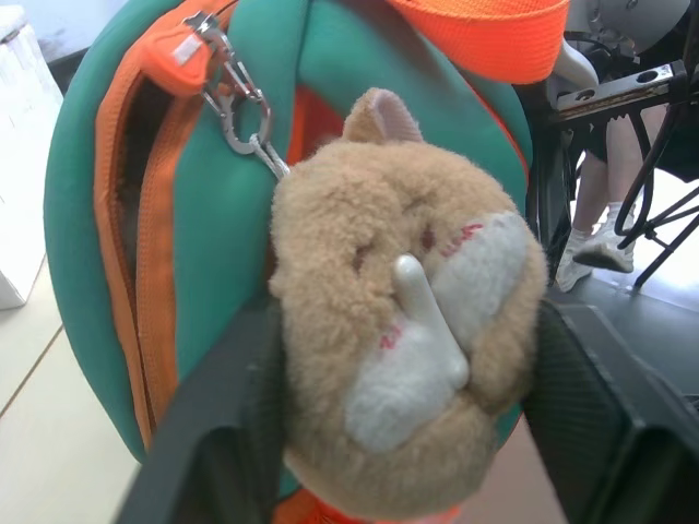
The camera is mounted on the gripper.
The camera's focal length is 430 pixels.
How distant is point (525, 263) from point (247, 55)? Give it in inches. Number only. 2.8
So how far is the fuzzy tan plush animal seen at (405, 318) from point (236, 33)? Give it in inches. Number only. 2.7
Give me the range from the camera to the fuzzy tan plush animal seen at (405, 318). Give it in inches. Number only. 2.9
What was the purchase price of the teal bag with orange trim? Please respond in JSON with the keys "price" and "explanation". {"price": null, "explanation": "The purchase price of the bag cannot be determined from the photo."}
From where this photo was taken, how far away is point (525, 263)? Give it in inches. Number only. 3.1
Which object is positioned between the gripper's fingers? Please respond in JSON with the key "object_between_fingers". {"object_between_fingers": "tan and white plush animal"}
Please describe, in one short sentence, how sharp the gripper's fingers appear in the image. The gripper's dark fingers appear blurry.
